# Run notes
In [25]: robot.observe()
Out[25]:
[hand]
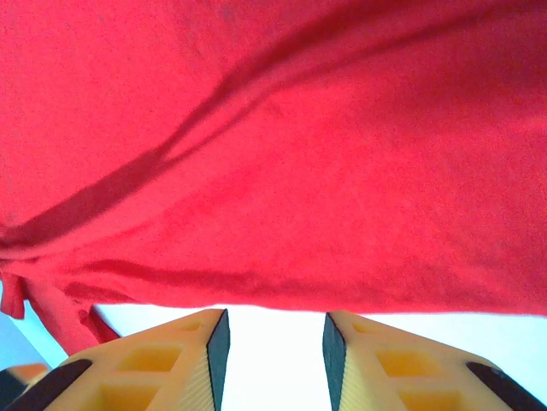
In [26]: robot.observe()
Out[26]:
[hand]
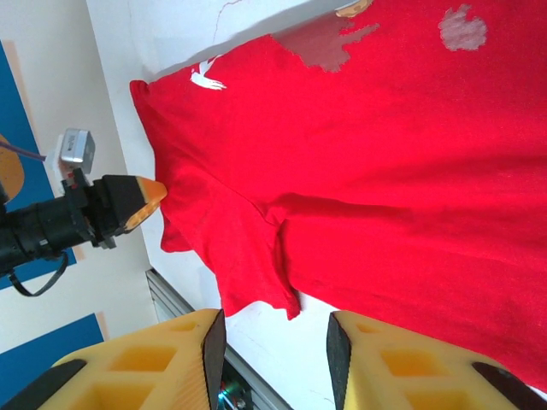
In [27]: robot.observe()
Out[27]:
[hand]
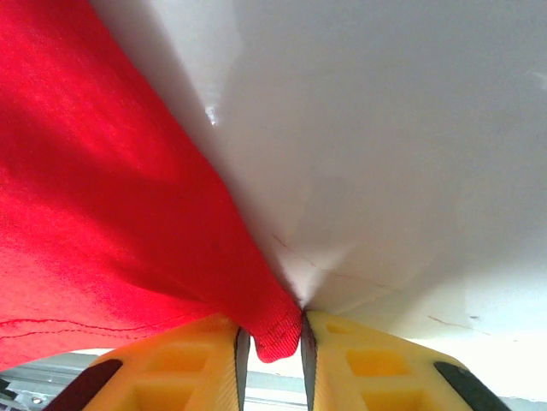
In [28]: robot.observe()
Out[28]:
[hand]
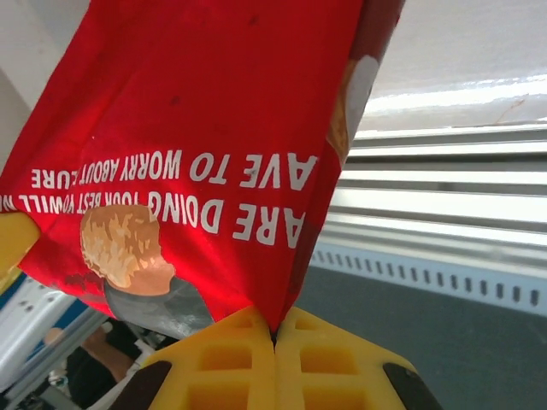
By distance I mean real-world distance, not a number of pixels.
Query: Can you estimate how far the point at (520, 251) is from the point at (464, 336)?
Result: 12.7 cm
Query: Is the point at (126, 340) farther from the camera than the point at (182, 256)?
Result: yes
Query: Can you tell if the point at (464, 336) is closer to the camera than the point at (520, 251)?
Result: no
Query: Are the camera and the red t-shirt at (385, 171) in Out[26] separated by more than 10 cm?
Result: yes
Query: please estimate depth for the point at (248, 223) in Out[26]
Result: 31.7 cm
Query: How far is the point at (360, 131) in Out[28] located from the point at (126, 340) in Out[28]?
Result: 151.1 cm
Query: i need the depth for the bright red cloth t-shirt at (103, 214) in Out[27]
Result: 6.7 cm
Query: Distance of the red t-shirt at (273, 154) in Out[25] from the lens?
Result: 15.5 cm
